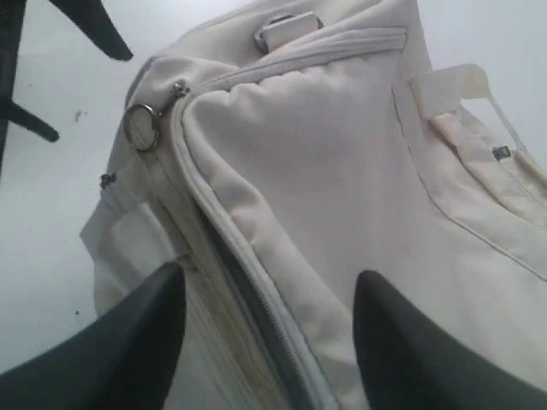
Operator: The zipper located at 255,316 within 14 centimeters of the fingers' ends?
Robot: yes
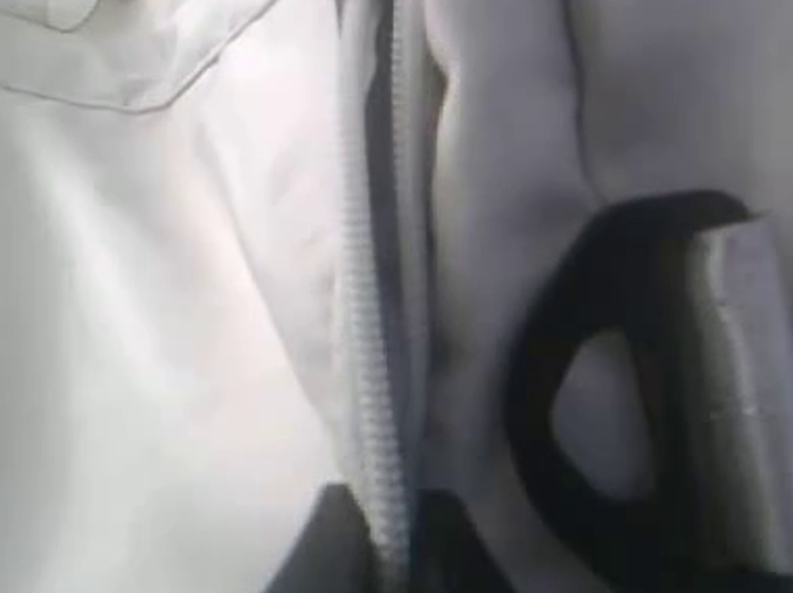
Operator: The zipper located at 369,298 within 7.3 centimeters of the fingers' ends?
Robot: yes
